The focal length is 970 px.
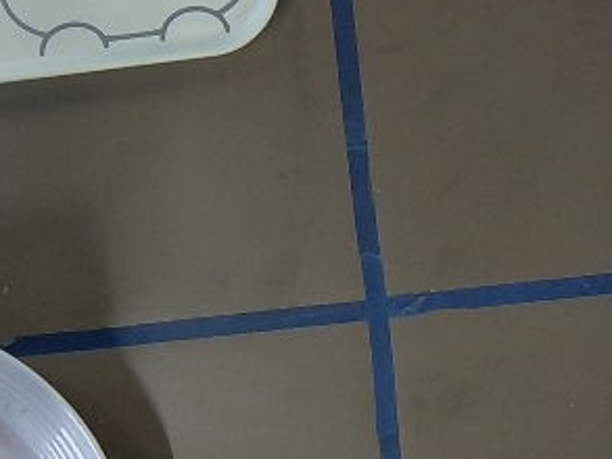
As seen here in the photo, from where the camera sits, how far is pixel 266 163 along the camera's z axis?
0.46m

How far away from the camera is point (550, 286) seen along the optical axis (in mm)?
453

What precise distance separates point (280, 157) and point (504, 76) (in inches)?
4.33

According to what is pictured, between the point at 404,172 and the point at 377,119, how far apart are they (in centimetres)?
2.7

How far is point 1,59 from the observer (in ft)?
1.49

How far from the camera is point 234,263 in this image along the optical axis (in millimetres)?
461

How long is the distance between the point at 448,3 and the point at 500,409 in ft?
0.64

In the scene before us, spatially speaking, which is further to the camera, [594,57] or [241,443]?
[241,443]

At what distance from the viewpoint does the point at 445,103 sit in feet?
1.47

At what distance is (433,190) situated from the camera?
0.45m

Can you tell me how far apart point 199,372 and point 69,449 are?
0.225 feet

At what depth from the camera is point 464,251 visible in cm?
45.3

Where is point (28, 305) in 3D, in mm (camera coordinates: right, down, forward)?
(-133, 37, 469)

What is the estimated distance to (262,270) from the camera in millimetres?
460

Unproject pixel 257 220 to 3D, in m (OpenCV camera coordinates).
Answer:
(-0.022, -0.004, 0.458)

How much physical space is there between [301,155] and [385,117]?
0.140 feet

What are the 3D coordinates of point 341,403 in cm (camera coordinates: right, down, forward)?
(1.7, 8.4, 46.5)

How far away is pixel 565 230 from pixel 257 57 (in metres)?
0.16

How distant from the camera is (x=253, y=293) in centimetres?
46.1
